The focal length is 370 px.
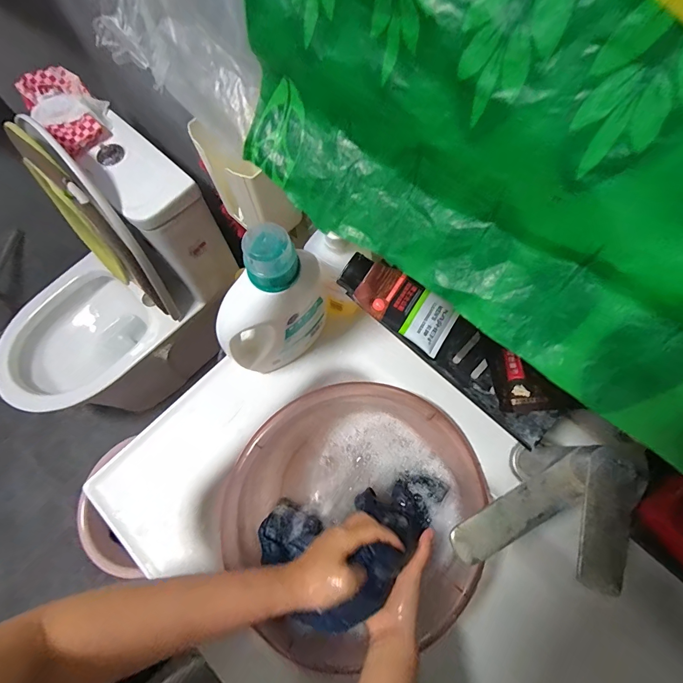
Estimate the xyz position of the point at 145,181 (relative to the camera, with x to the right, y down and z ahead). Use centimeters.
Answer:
(-38.2, -31.3, 70.0)

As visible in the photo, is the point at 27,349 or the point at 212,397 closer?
the point at 212,397

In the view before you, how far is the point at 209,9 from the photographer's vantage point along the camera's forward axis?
13.7cm

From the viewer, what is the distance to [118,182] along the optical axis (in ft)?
2.388

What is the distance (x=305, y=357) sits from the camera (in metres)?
0.544

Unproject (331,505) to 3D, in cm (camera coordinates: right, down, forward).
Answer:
(-1.5, 23.9, 54.5)

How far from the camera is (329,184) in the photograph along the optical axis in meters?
0.151

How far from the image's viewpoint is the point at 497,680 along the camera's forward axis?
0.552 m

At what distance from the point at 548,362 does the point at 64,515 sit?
1.541 m

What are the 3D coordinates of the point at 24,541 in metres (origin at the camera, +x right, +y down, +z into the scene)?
(-0.996, 0.625, 1.162)

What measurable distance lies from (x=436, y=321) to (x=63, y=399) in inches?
38.44

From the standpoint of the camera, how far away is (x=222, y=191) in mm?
550

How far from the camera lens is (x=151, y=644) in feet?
1.052

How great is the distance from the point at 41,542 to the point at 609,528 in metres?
1.519

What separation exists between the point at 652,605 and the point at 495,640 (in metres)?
0.222

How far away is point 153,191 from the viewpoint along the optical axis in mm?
692

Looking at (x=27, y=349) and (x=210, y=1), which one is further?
(x=27, y=349)

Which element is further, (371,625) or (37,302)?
(37,302)

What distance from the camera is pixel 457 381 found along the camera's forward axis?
0.385 metres

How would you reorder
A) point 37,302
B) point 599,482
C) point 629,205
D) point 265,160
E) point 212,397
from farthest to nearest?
1. point 37,302
2. point 212,397
3. point 599,482
4. point 265,160
5. point 629,205

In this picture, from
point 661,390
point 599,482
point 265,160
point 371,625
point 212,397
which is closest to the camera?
point 661,390

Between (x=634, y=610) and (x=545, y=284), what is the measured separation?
23.50 inches
